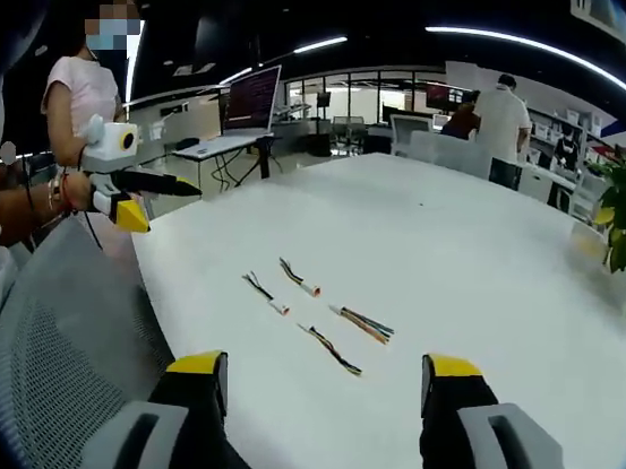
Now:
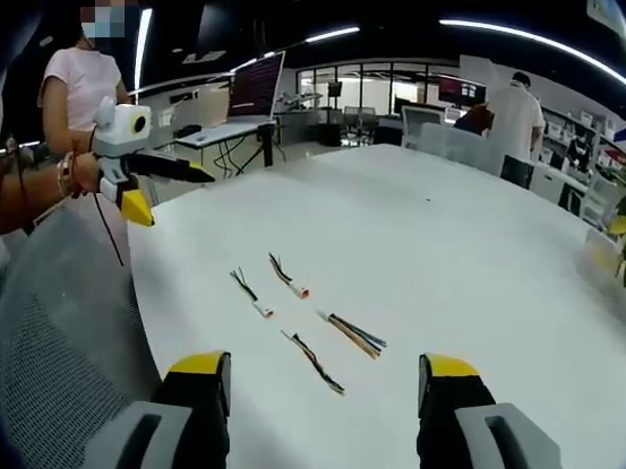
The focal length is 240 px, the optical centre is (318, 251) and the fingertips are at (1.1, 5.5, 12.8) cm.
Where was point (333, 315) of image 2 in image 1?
[345, 308]
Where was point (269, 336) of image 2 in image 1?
[287, 330]
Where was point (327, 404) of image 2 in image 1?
[344, 387]
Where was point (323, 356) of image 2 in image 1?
[338, 344]
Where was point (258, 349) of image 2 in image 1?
[276, 343]
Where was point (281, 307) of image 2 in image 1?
[295, 304]
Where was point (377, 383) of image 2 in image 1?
[389, 367]
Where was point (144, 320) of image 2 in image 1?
[160, 324]
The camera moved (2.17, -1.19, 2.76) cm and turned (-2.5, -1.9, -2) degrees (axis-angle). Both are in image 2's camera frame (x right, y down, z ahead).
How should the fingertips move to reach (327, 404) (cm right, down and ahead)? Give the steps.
In image 1: (344, 387)
Lens distortion: too large to triangulate
Depth by eye ≈ 17.3 cm
Right of the camera ≈ 0.7 cm
Down from the camera ≈ 13.0 cm
From the fingertips = (right, down, depth) - fingertips = (0.7, 13.0, 17.3) - (1.1, 5.5, 12.8) = (-0.4, 7.5, 4.5) cm
Between the fingers? no
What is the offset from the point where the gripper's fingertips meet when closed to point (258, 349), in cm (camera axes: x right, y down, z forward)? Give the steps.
In image 1: (276, 343)
Lens distortion: too large to triangulate
Depth by eye ≈ 21.9 cm
Right of the camera ≈ -6.0 cm
Down from the camera ≈ 9.8 cm
From the fingertips = (right, down, depth) - fingertips = (-6.0, 9.8, 21.9) - (1.1, 5.5, 12.8) = (-7.1, 4.3, 9.1) cm
Between the fingers? no
